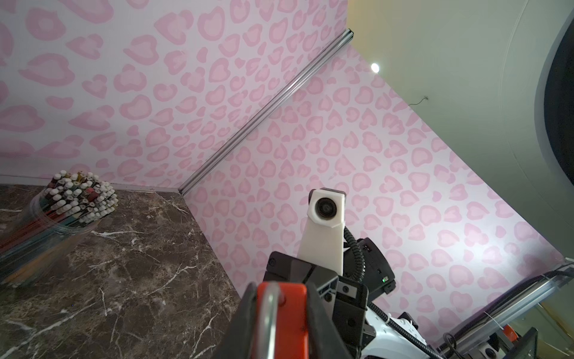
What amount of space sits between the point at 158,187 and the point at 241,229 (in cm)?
36.1

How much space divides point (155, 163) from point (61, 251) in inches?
15.86

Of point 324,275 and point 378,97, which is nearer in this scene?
point 324,275

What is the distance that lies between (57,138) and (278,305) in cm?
60.4

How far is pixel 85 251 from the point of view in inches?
17.10

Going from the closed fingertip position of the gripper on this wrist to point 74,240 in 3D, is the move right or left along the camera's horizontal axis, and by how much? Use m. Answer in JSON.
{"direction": "left", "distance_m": 0.333}

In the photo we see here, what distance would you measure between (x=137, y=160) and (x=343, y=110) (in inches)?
29.74

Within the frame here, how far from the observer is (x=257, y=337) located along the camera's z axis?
7.0 cm

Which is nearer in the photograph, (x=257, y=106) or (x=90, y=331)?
(x=90, y=331)

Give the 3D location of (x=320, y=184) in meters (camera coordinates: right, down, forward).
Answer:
(0.166, 0.021, 0.815)

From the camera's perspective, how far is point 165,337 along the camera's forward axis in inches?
18.00

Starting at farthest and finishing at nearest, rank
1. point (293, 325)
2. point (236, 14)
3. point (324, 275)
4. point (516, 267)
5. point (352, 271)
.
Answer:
point (516, 267)
point (236, 14)
point (352, 271)
point (324, 275)
point (293, 325)

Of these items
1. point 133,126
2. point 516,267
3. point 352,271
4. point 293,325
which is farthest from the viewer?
point 516,267

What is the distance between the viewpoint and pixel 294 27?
63.7 cm

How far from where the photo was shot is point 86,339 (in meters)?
0.35

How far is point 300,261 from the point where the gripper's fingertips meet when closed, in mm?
113

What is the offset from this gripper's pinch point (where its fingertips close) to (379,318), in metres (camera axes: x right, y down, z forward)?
(0.170, 0.167, 0.243)

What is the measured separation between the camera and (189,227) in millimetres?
776

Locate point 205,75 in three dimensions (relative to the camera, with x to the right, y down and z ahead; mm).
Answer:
(-204, -270, 559)

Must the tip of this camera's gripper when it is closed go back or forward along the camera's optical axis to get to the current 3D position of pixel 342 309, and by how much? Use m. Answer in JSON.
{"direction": "forward", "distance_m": 0.095}

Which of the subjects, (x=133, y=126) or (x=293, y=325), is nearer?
(x=293, y=325)

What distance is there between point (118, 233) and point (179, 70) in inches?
16.60

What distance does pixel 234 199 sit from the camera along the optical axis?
889mm

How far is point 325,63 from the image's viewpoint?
83.9 cm

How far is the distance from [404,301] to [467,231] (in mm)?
316

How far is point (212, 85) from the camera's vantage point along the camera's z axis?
59.8 centimetres

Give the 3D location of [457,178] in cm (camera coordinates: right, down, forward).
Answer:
(64.0, -0.2, 72.0)
